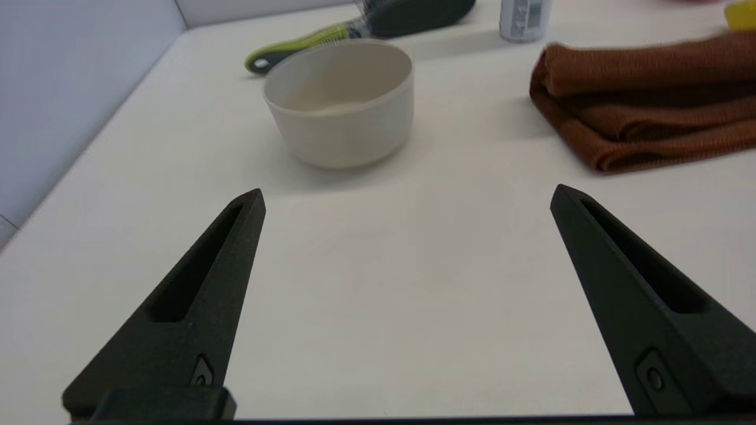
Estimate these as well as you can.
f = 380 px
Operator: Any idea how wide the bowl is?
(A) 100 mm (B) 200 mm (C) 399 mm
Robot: A
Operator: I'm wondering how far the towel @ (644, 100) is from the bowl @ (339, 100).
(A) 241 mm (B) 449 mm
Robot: A
